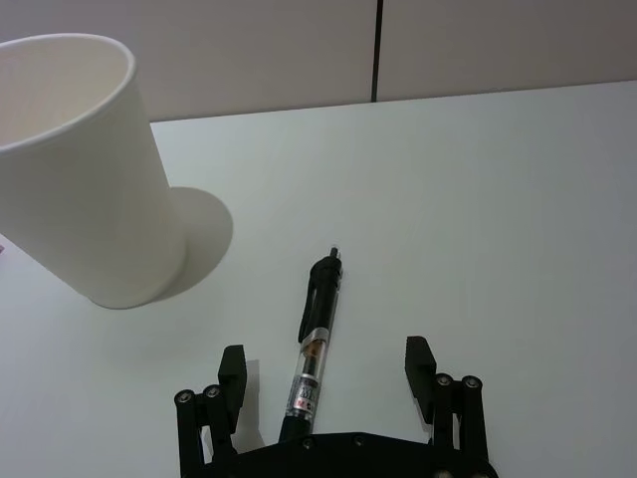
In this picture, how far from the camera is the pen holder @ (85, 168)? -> 156 millimeters
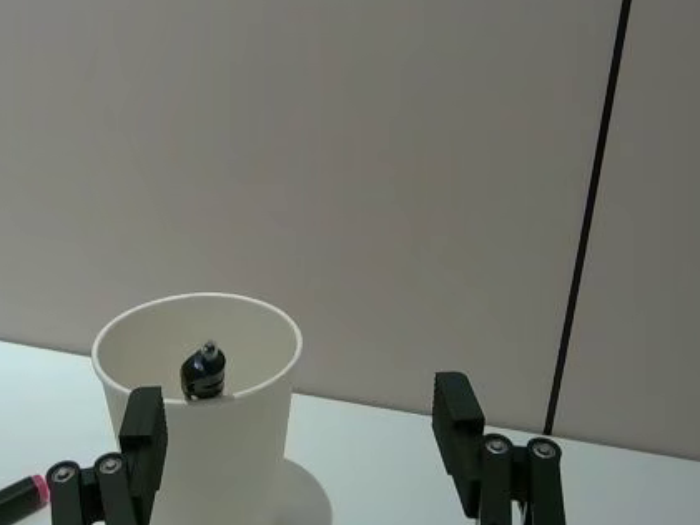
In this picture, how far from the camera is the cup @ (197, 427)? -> 246 millimeters
